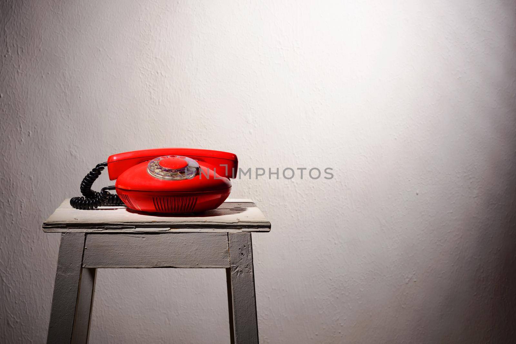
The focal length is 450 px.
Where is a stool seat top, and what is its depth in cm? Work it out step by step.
Position in the image: (159, 221)
Opposite edges: (43, 223), (269, 221)
Apparent span = sqrt((269 - 43)^2 + (223 - 221)^2) = 226 px
True span: about 35.2 cm
Depth = focal length * true span / apparent span = 450 * 35.2 / 226 = 70.1 cm
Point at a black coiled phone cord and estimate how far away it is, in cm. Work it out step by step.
Position in the image: (94, 195)
Opposite edges: (79, 208), (107, 162)
Apparent span = sqrt((107 - 79)^2 + (208 - 162)^2) = 54 px
True span: about 9.8 cm
Depth = focal length * true span / apparent span = 450 * 9.8 / 54 = 81.7 cm
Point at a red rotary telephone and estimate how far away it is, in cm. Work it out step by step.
Position in the image: (162, 180)
Opposite edges: (71, 199), (235, 174)
Apparent span = sqrt((235 - 71)^2 + (199 - 174)^2) = 166 px
True span: about 27.4 cm
Depth = focal length * true span / apparent span = 450 * 27.4 / 166 = 74.3 cm
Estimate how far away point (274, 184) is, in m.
1.131
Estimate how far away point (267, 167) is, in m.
1.122
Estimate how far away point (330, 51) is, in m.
1.135
